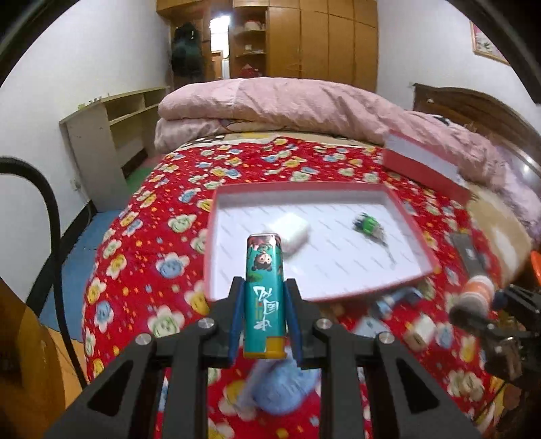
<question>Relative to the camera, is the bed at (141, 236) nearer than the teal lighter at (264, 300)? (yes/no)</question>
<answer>No</answer>
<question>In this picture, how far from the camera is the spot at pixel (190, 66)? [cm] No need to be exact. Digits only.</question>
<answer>200</answer>
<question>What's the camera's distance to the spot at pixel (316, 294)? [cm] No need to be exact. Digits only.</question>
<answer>21</answer>
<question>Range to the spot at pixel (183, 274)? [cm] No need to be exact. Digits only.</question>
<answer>22</answer>
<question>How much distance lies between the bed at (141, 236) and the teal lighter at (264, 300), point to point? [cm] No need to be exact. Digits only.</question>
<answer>23</answer>
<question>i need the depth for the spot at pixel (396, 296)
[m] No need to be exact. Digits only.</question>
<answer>0.18</answer>
